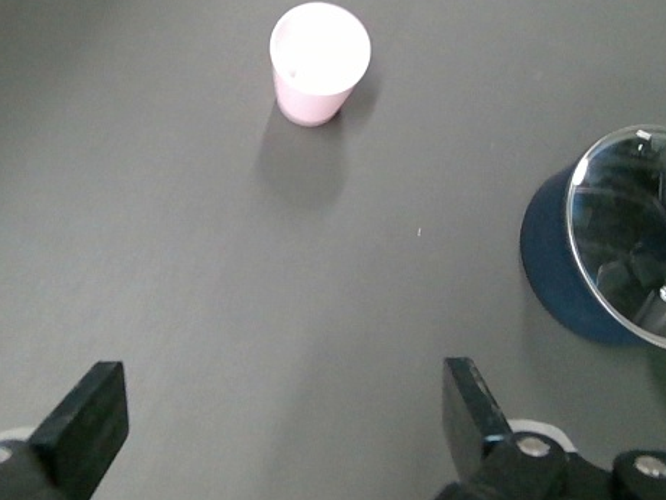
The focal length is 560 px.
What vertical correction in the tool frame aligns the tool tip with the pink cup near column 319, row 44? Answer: Up: 15.0 cm
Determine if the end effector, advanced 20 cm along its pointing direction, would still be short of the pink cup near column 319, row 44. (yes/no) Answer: Yes
